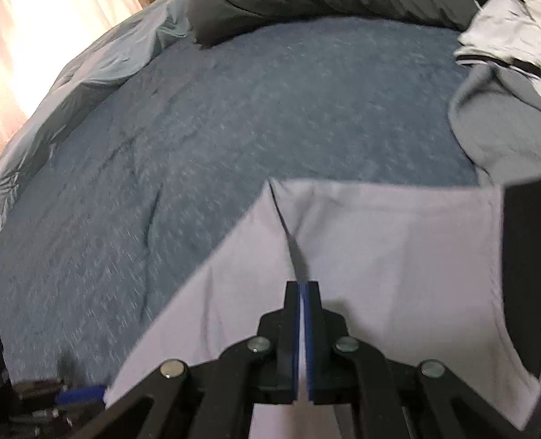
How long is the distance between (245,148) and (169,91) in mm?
311

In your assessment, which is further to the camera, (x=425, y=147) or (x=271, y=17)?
(x=271, y=17)

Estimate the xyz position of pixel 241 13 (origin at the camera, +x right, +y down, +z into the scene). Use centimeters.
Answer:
(-7.5, -43.3, 46.2)

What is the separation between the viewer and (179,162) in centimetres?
31.2

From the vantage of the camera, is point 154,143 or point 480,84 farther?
point 154,143

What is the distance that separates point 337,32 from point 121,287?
18.67 inches

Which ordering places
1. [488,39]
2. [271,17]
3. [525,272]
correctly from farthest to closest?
[271,17]
[488,39]
[525,272]

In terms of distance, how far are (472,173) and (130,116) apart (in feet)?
1.865

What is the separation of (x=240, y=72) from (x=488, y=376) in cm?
47.2

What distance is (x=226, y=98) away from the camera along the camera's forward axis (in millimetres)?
364

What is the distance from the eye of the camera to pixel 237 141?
0.290 meters

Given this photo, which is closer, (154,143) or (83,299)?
(83,299)

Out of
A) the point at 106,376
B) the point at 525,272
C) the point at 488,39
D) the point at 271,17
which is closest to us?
the point at 525,272

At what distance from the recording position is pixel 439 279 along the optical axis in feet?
0.410

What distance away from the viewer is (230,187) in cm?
25.2

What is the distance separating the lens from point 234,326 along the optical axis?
151mm

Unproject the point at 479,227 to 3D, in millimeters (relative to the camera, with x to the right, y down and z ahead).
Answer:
(116, 5, 122)

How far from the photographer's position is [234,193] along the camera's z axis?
24.5 centimetres

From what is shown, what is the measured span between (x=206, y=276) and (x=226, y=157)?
0.146 metres

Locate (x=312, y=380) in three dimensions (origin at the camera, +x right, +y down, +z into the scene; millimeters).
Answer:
(10, 44, 65)

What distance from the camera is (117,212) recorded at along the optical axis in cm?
30.5

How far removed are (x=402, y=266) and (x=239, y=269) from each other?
96mm

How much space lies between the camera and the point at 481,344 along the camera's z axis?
0.333 feet
